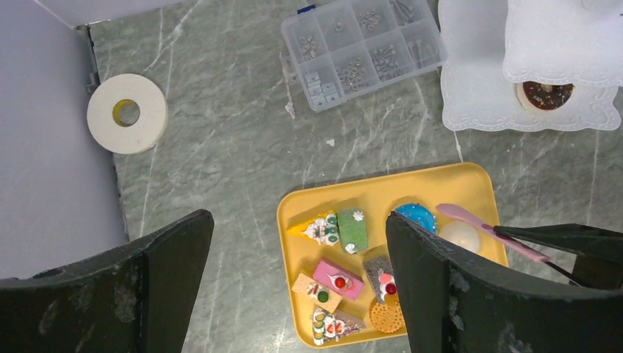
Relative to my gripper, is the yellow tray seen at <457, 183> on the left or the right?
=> right
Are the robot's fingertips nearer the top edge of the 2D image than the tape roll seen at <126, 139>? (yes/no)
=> No
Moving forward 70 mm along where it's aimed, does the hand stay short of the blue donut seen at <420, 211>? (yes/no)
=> Yes
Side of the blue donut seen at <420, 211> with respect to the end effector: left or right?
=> right
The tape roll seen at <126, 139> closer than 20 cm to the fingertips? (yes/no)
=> No
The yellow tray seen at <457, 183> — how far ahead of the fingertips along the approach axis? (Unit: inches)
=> 8.0
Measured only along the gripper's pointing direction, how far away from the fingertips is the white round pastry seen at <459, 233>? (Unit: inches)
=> 5.3
